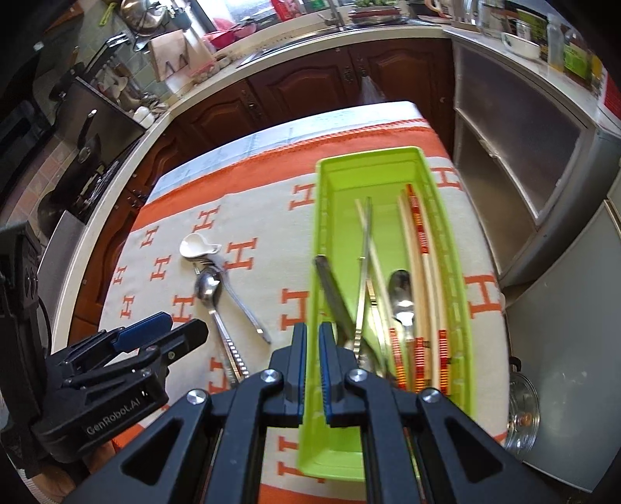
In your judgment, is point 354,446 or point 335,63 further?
point 335,63

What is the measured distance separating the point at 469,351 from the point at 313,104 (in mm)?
903

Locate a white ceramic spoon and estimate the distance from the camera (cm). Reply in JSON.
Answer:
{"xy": [196, 244], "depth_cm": 32.2}

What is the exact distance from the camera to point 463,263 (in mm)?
194

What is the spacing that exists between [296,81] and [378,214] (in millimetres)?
729

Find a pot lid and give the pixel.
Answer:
(522,419)

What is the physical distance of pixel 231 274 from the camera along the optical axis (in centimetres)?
27.9

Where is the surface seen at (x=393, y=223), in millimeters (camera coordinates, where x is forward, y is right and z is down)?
(235, 86, -45)

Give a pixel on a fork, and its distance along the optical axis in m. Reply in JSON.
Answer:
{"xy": [245, 306], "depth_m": 0.248}

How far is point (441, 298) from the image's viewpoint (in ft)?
0.58

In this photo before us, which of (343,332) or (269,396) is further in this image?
(343,332)

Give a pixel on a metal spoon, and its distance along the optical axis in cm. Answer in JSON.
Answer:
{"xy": [402, 289], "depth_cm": 19.0}

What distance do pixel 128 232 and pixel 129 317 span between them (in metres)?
0.38

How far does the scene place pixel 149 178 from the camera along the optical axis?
0.63 metres

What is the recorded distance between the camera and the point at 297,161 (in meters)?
0.34

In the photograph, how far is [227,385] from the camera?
0.703 feet

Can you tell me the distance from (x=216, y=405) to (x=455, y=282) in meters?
0.17

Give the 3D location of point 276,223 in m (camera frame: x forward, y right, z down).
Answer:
(0.292, -0.043, -0.055)

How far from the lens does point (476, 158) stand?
64.6 cm

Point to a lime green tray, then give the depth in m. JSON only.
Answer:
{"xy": [373, 155], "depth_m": 0.236}

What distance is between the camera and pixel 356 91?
0.67 metres

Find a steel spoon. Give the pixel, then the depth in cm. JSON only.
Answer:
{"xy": [208, 287], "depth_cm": 27.0}

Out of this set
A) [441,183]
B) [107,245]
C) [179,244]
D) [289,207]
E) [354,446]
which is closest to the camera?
[354,446]
